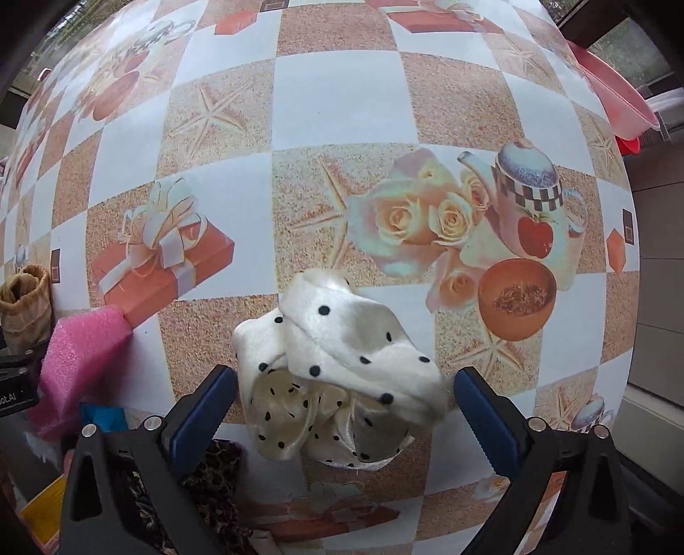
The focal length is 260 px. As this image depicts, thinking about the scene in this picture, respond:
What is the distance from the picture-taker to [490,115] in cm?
9.9

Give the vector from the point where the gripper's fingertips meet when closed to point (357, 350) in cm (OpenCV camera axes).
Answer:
(0.3, -1.7, -4.3)

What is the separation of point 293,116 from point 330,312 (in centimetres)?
9.0

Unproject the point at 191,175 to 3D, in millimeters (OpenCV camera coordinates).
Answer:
(-73, -55, 101)

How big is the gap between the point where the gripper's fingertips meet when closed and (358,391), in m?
0.048

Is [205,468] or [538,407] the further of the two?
[538,407]

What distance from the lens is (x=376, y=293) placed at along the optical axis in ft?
0.351

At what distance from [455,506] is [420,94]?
24.0 centimetres

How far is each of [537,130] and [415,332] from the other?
0.137 meters

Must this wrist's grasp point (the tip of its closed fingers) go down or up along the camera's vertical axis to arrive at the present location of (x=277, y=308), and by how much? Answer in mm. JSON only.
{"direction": "up", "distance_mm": 30}

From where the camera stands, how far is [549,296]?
0.108 m

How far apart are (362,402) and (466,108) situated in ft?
0.466

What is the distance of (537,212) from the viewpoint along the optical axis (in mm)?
104

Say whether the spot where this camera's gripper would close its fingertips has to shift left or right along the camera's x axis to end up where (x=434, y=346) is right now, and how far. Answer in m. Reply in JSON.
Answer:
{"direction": "right", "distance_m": 0.038}

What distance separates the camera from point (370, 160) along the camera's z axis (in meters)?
0.102

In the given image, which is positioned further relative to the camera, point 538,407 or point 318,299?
point 538,407

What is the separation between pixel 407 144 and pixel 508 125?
0.064 metres

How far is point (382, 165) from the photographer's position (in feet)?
0.336

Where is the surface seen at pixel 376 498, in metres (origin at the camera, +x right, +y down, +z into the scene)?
(0.018, 0.117, 0.115)

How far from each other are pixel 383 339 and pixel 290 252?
51 mm

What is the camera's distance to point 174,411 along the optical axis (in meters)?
0.069

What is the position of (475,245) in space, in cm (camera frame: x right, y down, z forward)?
(5.8, -2.1, 10.6)

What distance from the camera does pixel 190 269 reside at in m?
0.105

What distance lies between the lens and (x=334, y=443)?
0.095 meters
